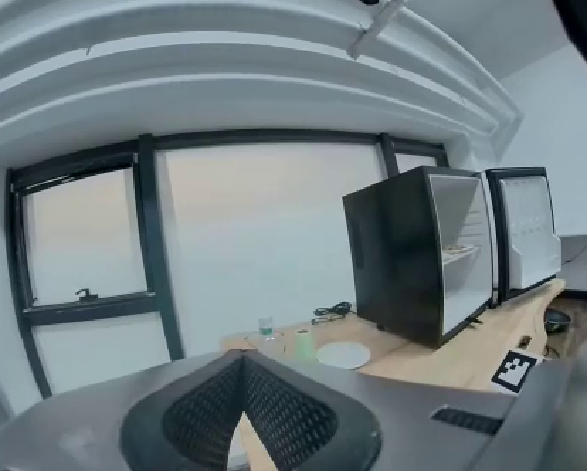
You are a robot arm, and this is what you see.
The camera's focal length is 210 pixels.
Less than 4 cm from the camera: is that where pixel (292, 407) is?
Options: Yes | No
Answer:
No
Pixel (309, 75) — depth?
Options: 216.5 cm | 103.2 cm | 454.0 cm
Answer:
103.2 cm
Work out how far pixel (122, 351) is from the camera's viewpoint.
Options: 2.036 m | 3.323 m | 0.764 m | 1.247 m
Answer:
0.764 m
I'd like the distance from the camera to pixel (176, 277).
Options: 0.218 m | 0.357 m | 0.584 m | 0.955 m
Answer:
0.955 m
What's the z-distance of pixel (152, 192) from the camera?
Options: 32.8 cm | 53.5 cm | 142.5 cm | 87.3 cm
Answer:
87.3 cm
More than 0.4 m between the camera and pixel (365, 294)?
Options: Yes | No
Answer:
Yes
